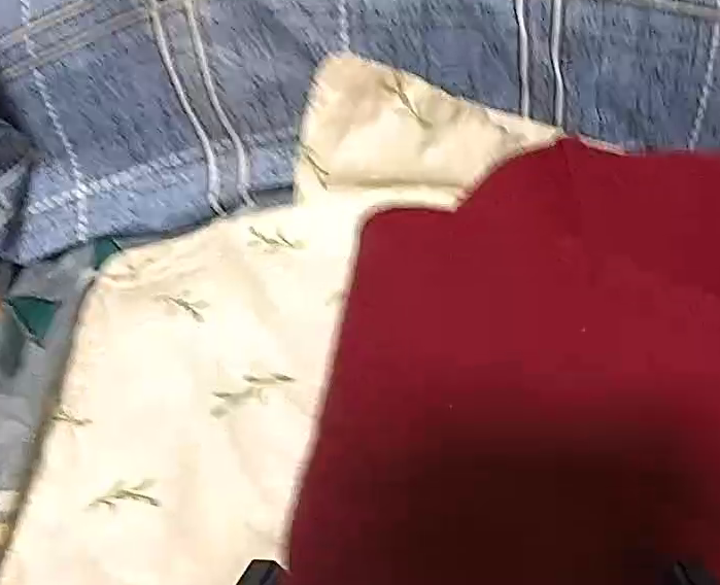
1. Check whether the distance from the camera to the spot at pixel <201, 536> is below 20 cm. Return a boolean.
true
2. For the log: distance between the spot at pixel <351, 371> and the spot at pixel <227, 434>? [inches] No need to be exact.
about 2 in
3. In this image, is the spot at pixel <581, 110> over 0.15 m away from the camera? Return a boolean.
true
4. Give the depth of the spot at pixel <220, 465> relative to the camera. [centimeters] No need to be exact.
about 16 cm
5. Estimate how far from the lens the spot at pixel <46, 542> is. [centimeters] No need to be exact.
about 16 cm
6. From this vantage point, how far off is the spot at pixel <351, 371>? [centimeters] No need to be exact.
about 15 cm
